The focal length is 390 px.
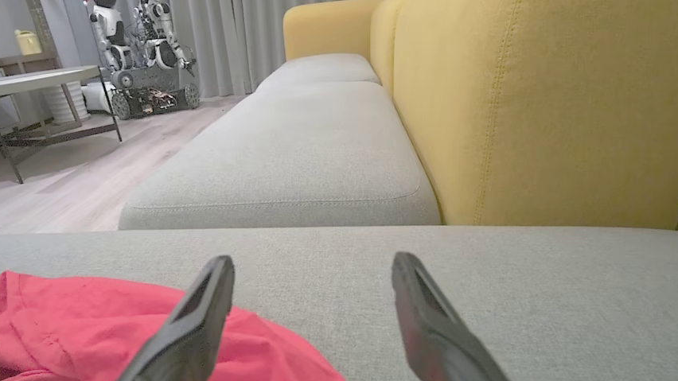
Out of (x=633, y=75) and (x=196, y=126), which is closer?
(x=633, y=75)

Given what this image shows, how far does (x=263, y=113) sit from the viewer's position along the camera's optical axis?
105.4 centimetres

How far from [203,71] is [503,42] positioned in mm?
3672

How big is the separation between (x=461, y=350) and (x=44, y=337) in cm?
28.3

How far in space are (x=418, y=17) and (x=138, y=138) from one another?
2.08 metres

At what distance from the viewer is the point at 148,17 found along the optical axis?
3180 mm

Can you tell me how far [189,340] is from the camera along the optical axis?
0.08 meters

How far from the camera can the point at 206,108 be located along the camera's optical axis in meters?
3.24

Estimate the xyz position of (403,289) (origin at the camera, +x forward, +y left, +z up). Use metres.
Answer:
(0.097, -0.016, -0.025)

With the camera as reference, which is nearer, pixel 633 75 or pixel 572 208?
pixel 633 75

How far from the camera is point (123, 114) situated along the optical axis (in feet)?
10.19

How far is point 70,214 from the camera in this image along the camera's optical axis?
1439mm

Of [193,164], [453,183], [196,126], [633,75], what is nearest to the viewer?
[633,75]

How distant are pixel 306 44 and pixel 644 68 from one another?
2.60 metres

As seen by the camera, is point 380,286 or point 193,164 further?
point 193,164

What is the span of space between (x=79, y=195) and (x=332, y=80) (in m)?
1.18

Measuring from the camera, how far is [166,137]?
245.9 centimetres

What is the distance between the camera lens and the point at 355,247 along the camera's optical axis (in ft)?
1.33

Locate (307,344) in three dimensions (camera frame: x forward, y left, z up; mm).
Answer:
(251, 21, -103)

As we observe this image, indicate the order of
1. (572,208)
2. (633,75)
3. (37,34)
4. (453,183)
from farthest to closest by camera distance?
(37,34)
(453,183)
(572,208)
(633,75)

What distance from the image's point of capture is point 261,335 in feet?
0.64

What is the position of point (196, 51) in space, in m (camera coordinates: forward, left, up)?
(3.668, 1.321, 1.278)

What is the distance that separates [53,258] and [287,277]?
0.942ft
